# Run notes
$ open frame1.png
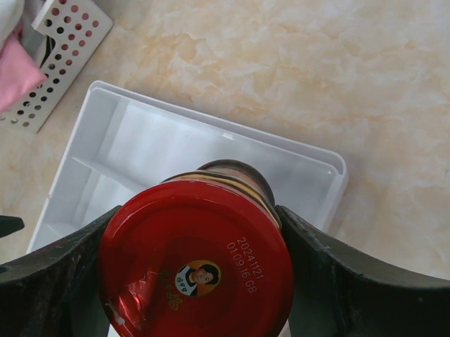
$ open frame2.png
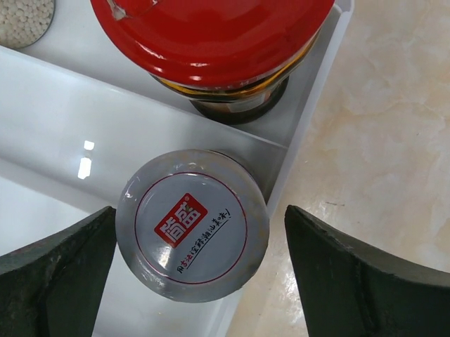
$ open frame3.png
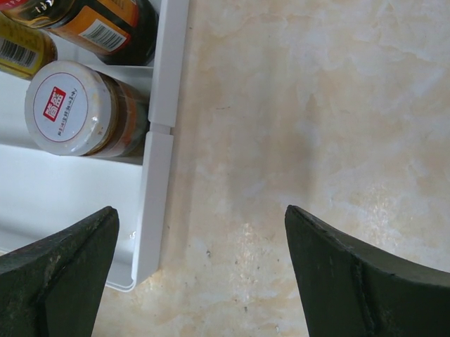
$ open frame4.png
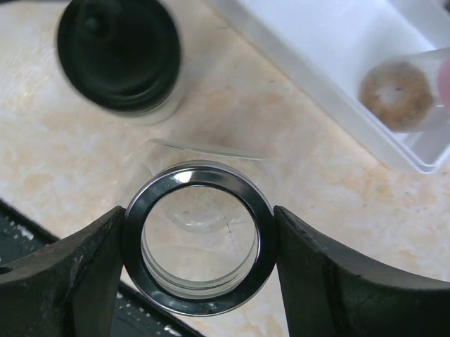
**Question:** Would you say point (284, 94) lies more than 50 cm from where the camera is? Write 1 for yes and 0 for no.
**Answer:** 0

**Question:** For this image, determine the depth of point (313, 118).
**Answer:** Around 27.6 cm.

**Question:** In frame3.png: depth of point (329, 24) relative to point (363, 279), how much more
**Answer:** 16.3 cm, approximately.

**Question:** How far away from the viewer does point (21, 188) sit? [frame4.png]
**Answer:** The depth is 24.7 cm.

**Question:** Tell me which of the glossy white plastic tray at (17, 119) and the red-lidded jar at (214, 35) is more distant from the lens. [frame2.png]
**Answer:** The glossy white plastic tray is the more distant one.

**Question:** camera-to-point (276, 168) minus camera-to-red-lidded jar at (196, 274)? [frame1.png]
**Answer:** It's 16.4 cm deeper.

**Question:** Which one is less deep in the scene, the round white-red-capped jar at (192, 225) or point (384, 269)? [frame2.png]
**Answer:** Point (384, 269) is closer to the camera.

